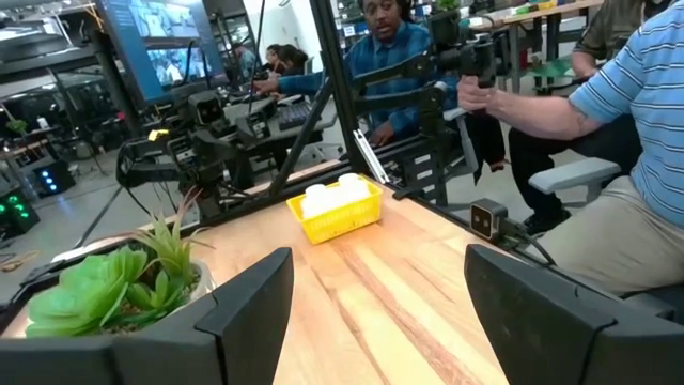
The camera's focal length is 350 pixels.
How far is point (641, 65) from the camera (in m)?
0.67
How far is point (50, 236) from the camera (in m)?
3.38
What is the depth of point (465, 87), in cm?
65.3
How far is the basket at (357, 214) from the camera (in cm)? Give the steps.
True size ≈ 14.5 cm
Edges: (299, 222), (381, 193)
Size in pixels = √((381 − 299)² + (222 − 193)²) = 87 px
Distance = focal length × true size / size in pixels = 350 × 14.5 / 87 = 58.3 cm
